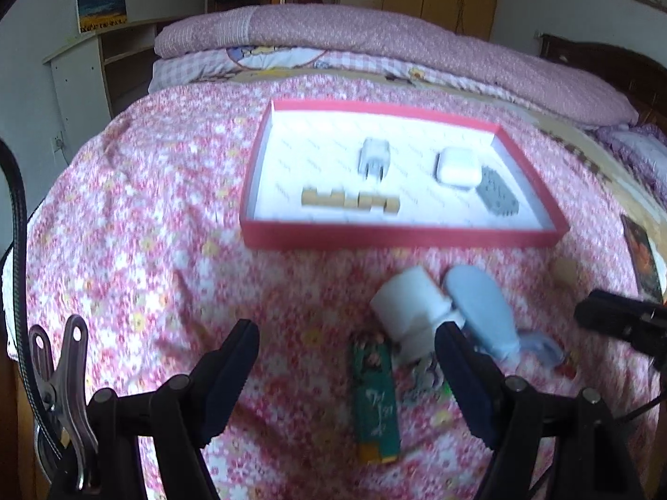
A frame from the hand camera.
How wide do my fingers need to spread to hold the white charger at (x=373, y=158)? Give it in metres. I'd estimate 0.027 metres.
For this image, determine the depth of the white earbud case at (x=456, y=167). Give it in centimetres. I'd estimate 24.2 centimetres.
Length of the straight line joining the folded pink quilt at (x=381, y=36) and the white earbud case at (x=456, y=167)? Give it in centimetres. It's about 63.3 centimetres.
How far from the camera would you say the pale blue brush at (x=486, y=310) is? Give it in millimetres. Roughly 161 millimetres.
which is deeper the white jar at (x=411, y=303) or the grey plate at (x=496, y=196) Probably the grey plate.
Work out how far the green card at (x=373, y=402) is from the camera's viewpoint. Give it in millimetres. 137 millimetres from the camera.
